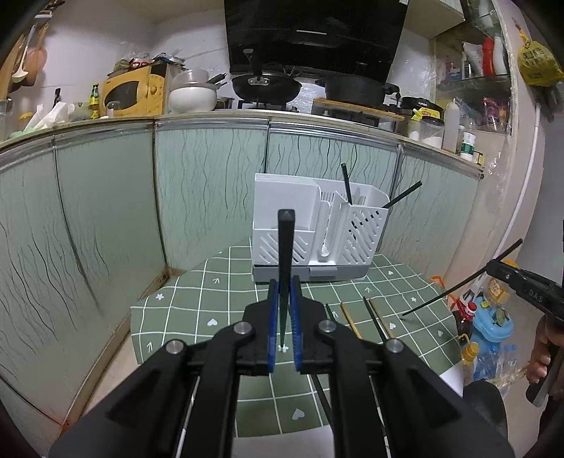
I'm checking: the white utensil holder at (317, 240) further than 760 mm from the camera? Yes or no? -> No.
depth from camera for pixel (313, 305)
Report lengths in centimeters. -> ~9.2 cm.
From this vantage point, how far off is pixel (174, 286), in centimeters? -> ~34.4 cm.
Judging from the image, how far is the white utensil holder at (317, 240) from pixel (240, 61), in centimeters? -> ~115.7 cm.
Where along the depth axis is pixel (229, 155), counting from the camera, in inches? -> ~27.2 in.
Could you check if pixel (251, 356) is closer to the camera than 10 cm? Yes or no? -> Yes.
